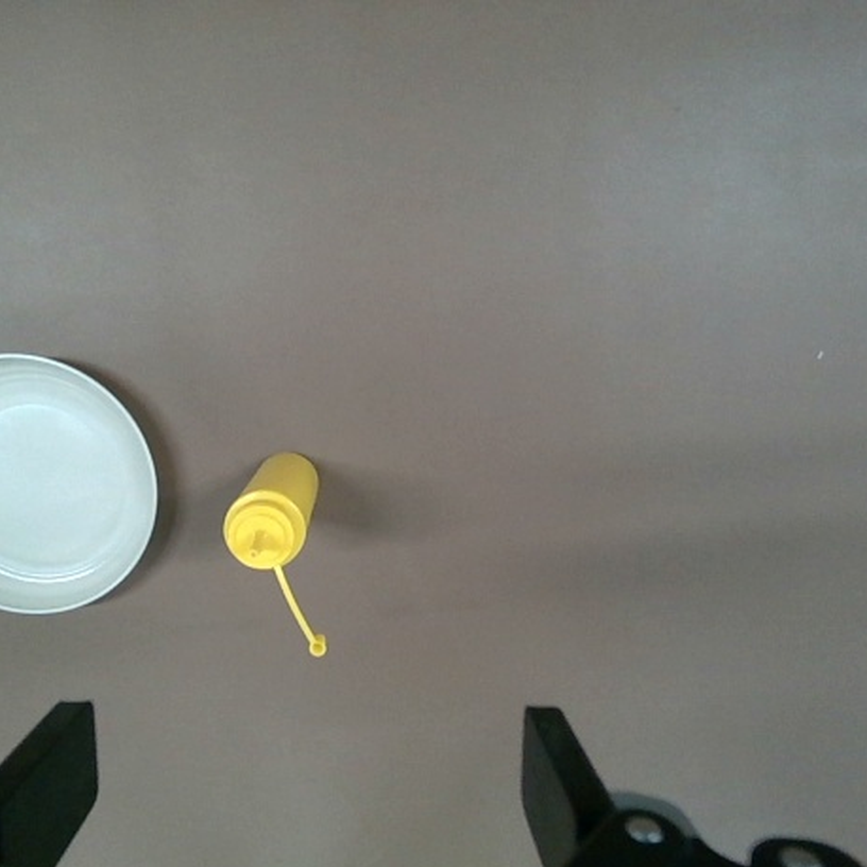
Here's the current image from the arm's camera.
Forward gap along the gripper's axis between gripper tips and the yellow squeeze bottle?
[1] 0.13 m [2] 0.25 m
[2] 0.25 m
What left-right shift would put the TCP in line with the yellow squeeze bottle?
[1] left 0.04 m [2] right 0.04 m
[1] left 0.04 m
